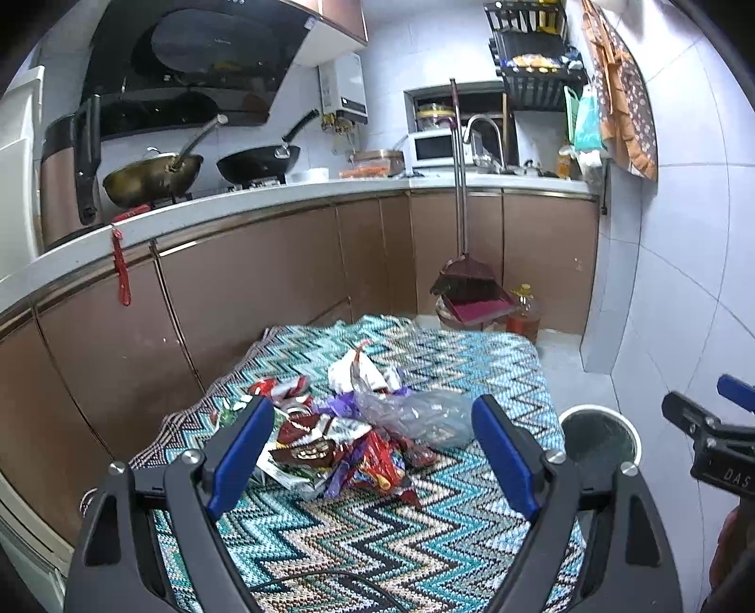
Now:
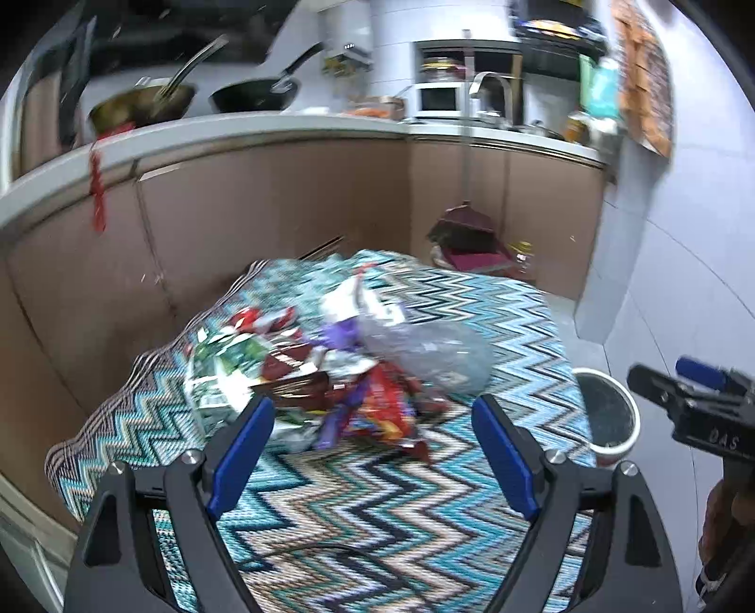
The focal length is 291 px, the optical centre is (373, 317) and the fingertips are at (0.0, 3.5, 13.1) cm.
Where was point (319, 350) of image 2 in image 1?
[325, 417]
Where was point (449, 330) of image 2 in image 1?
[436, 396]
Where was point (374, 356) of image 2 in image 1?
[371, 423]
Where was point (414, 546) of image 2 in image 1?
[404, 573]
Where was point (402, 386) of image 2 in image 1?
[395, 445]
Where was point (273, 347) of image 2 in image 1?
[288, 414]
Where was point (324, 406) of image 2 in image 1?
[331, 464]
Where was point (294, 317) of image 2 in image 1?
[306, 385]
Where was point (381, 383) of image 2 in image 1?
[377, 443]
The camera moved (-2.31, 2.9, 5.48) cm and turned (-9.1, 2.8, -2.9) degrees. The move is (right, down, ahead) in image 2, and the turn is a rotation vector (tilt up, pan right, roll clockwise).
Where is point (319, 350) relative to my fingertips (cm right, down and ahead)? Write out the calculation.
Match in image 1: (325, 417)
Lens distortion: too large to triangulate
Depth: about 26.8 cm
Right of the camera = (x - centre x) * depth / focal length = (319 - 373) * 26.8 / 291 = -5.0 cm
Down from the camera = (y - centre y) * depth / focal length = (350 - 317) * 26.8 / 291 = 3.0 cm
From the fingertips = (right, down, depth) - fingertips = (-5.0, 3.0, 26.8) - (0.0, 3.5, 13.1) = (-5.0, -0.5, 13.7) cm
Would the fingertips close on that exact spot? no
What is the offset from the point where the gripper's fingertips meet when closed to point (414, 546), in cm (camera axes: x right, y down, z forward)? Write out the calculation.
Match in image 1: (404, 573)
Lens distortion: too large to triangulate
Depth: about 16.3 cm
Right of the camera: about 3.0 cm
Down from the camera: about 16.9 cm
From the fingertips = (right, down, depth) - fingertips = (3.0, 16.9, 16.3) - (0.0, 3.5, 13.1) = (3.0, 13.4, 3.2) cm
Would the fingertips close on that exact spot? no
